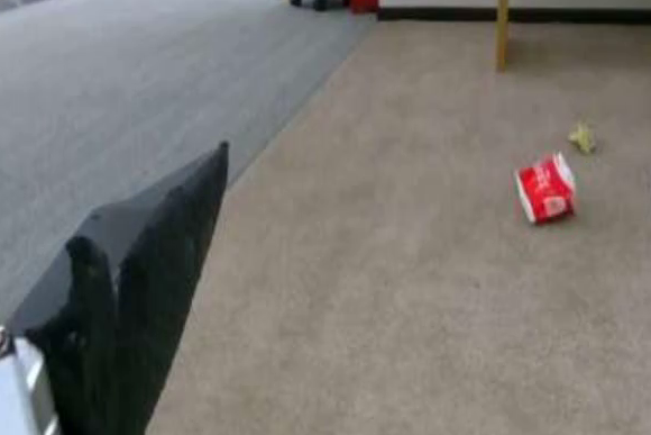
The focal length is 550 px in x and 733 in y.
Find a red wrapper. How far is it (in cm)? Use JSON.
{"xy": [544, 183], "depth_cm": 106.1}
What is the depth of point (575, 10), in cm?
224.1
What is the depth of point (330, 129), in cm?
142.3
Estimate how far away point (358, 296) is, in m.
0.867
